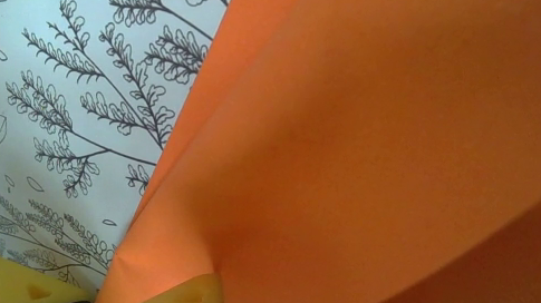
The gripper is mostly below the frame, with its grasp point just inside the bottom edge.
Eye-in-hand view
**Say how the jaws should travel, in their own frame, to arrive at the orange paper near (376, 95). A rough figure will do.**
1 inch to the right, 2 inches up, 1 inch back

